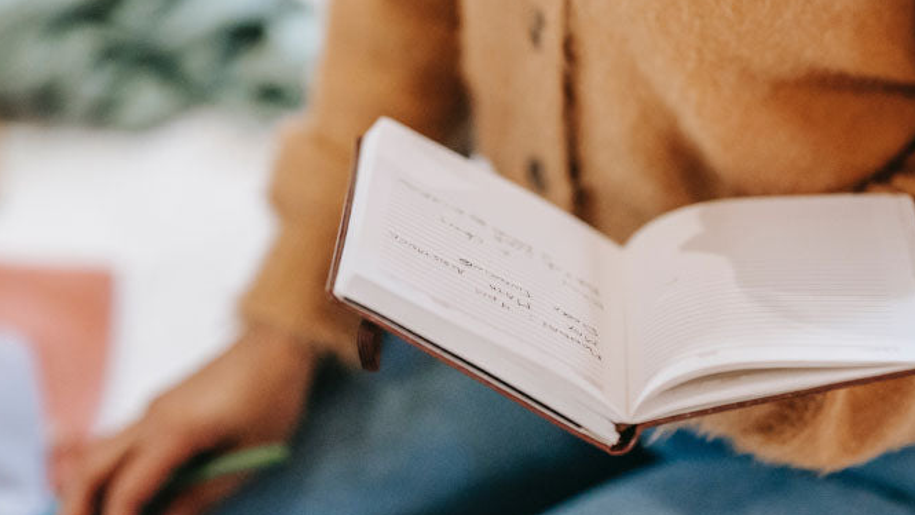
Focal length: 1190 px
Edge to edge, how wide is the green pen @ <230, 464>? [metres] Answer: 0.010 m
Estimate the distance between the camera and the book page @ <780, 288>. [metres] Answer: 0.432 m
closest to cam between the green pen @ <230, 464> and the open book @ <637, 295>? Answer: the open book
